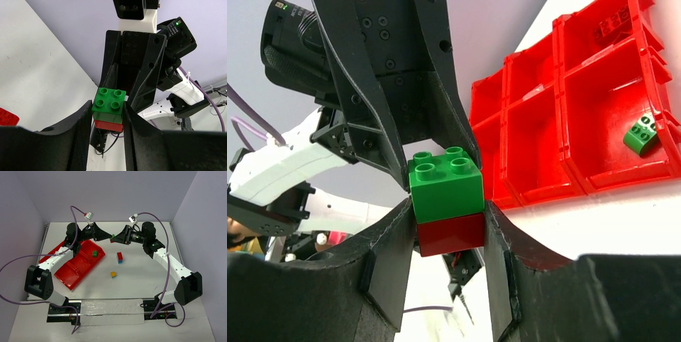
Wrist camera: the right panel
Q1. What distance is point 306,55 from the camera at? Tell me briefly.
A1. Somewhere near 22.5 centimeters.

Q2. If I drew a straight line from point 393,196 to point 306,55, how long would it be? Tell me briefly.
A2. Somewhere around 71.6 centimeters.

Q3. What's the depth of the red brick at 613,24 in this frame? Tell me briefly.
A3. Close to 45.0 centimeters.

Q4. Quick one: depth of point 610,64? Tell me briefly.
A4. 38.1 centimeters.

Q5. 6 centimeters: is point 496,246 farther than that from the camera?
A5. yes

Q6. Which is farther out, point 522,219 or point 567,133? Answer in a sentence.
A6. Point 522,219 is deeper.

